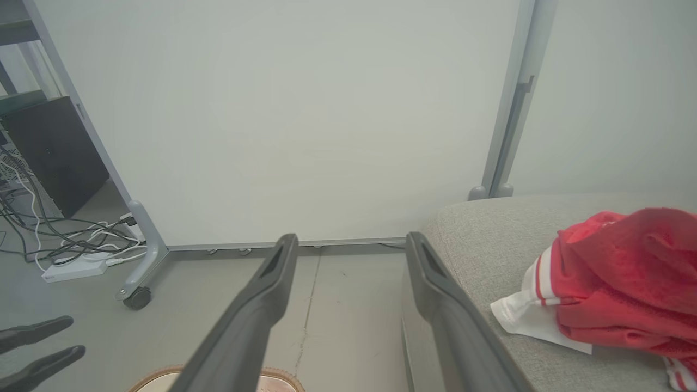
the surface at x=440, y=313 further from lens than the surface at x=391, y=178
Nope.
the surface at x=248, y=82 further from lens than the surface at x=113, y=235
Nope.
the surface at x=122, y=235 further from lens than the surface at x=68, y=165
Nope.
Estimate the distance between the camera and the surface at x=343, y=117. (in m)
0.618 metres.
How far apart are the surface at x=440, y=313 and the surface at x=113, y=235 in real space, point to point (m)?
1.300 metres.
